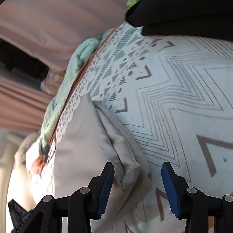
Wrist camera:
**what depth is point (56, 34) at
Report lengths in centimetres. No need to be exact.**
The camera is 116 centimeters from point (56, 34).

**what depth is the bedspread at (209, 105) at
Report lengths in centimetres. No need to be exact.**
The camera is 12 centimeters from the bedspread at (209, 105).

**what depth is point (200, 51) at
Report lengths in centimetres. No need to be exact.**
The camera is 15 centimeters from point (200, 51).

